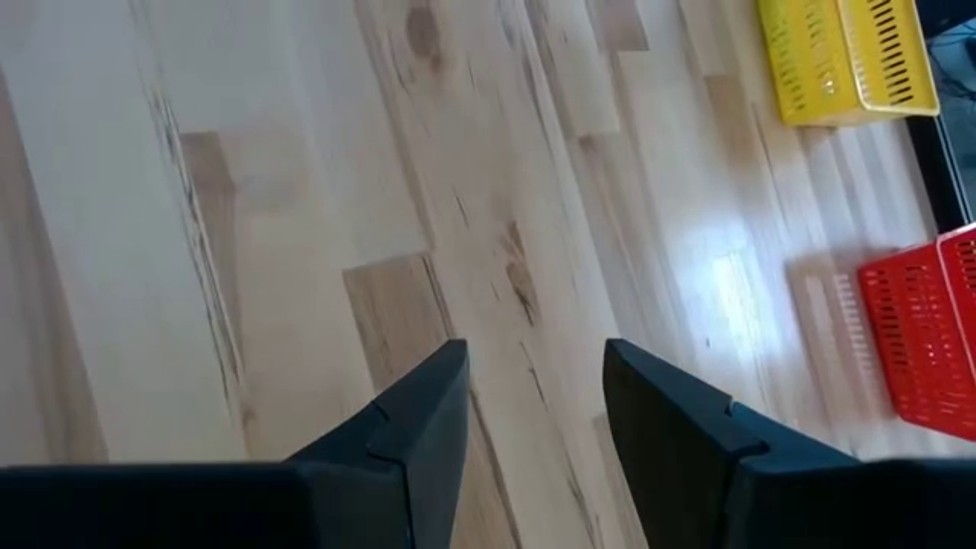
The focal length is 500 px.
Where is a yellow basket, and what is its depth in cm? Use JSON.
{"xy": [845, 44], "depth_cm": 31.5}
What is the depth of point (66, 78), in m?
0.169
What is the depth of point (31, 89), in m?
0.165
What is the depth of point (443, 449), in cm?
7.4
